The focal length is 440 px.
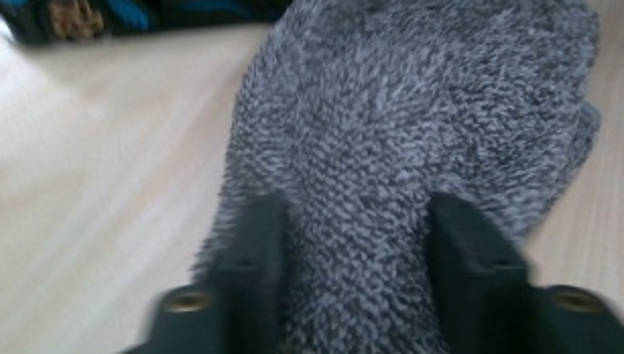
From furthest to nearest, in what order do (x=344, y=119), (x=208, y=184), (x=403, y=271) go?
(x=208, y=184) → (x=344, y=119) → (x=403, y=271)

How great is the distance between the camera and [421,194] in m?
0.092

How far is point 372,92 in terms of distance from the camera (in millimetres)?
112

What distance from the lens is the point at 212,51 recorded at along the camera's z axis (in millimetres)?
171

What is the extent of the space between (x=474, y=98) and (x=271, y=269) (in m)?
0.068

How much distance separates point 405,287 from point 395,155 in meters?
0.030

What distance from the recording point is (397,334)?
0.252ft

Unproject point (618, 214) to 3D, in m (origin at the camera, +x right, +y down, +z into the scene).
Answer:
(0.110, 0.014, 0.157)

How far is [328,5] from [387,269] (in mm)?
92

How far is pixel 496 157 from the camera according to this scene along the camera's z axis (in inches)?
3.93

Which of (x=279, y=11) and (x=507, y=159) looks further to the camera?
(x=279, y=11)

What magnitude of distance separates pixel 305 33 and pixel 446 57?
4.1 centimetres

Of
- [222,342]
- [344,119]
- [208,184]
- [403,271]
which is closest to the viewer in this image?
[222,342]

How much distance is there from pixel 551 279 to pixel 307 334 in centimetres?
9.8

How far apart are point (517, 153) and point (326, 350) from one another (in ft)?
0.203

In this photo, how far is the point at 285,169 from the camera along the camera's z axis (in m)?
0.099

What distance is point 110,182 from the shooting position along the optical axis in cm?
13.6

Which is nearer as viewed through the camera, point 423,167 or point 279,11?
point 423,167

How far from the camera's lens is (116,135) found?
145 mm

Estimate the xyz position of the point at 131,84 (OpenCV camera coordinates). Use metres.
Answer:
(-0.064, -0.033, 0.158)

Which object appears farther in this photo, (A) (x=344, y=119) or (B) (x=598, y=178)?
(B) (x=598, y=178)

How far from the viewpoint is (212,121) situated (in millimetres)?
154

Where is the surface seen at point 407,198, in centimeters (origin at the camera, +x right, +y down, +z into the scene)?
(2.0, 0.4, 9.1)
